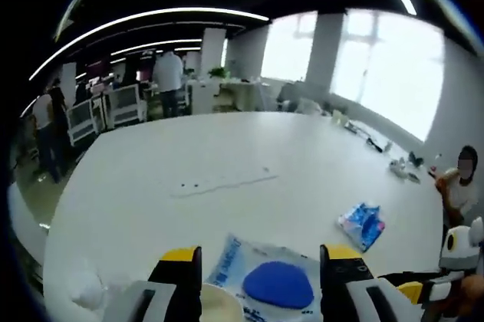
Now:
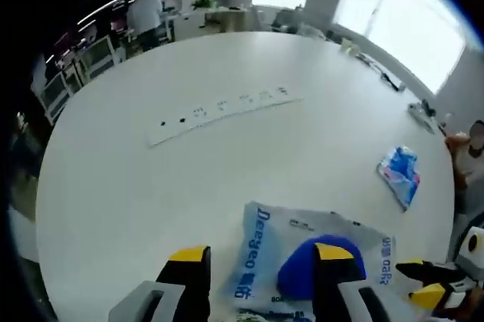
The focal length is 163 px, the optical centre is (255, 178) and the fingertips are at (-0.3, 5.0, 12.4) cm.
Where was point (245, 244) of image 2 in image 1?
[220, 261]
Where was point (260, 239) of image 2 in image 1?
[232, 259]
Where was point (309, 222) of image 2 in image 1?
[267, 252]
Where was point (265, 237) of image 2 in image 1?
[235, 258]
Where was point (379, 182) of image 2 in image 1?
[336, 231]
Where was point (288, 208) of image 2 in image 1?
[253, 242]
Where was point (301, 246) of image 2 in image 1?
[259, 266]
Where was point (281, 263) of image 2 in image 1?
[244, 277]
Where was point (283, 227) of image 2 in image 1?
[248, 252]
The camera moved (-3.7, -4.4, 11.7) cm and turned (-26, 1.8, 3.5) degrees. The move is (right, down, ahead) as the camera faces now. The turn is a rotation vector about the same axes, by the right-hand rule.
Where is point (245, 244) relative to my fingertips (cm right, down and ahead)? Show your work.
Match in image 1: (220, 261)
Lens distortion: too large to triangulate
Depth by eye ≈ 13.3 cm
Right of the camera ≈ -0.9 cm
Down from the camera ≈ 5.7 cm
From the fingertips = (right, down, depth) − fingertips = (-0.9, 5.7, 13.3) − (-0.3, 5.0, 12.4) = (-0.6, 0.7, 0.9) cm
Between the fingers? maybe
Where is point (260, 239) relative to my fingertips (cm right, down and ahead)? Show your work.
Match in image 1: (232, 259)
Lens distortion: too large to triangulate
Depth by eye ≈ 14.5 cm
Right of the camera ≈ 0.5 cm
Down from the camera ≈ 5.7 cm
From the fingertips = (right, down, depth) − fingertips = (0.5, 5.7, 14.5) − (-0.3, 5.0, 12.4) = (0.8, 0.7, 2.1) cm
Between the fingers? no
